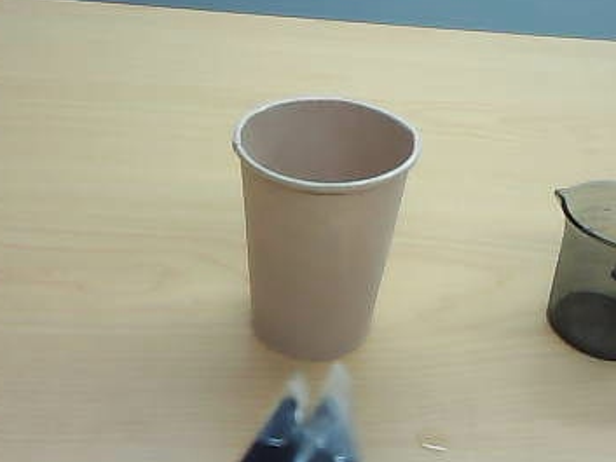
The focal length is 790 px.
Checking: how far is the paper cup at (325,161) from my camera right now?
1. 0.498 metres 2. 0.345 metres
2
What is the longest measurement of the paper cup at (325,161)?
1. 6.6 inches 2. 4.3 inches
2
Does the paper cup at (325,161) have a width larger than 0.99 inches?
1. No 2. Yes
2
